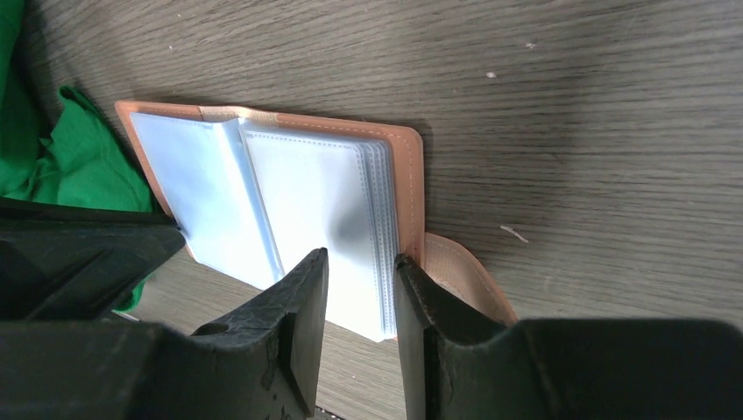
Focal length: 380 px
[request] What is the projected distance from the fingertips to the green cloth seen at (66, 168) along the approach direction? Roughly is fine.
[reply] The forward distance from the fingertips along the approach axis to the green cloth seen at (66, 168) is 0.12 meters.
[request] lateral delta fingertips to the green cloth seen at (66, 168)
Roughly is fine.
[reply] For the fingers to line up with the green cloth seen at (66, 168), the hand should shift 0.21 meters to the left.
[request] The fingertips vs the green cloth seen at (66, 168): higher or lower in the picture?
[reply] In the picture, the fingertips appear lower than the green cloth seen at (66, 168).
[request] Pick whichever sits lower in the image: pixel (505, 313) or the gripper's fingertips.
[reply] In the image, pixel (505, 313) appears lower than the gripper's fingertips.
